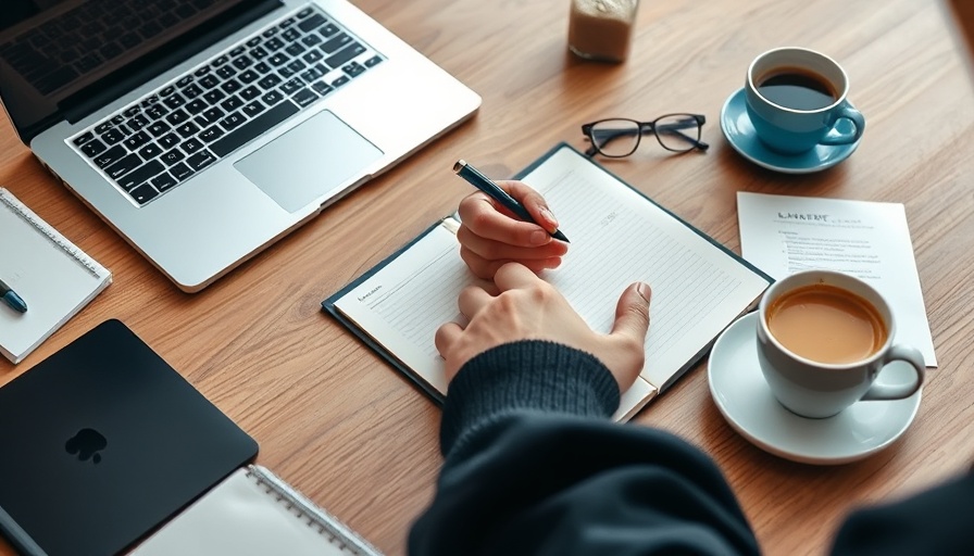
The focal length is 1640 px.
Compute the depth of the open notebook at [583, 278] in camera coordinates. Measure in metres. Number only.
1.26

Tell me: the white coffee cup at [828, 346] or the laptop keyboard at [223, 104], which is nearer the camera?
white coffee cup

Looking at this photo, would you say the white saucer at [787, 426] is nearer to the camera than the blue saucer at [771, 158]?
Yes.

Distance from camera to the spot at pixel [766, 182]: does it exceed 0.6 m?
Yes.

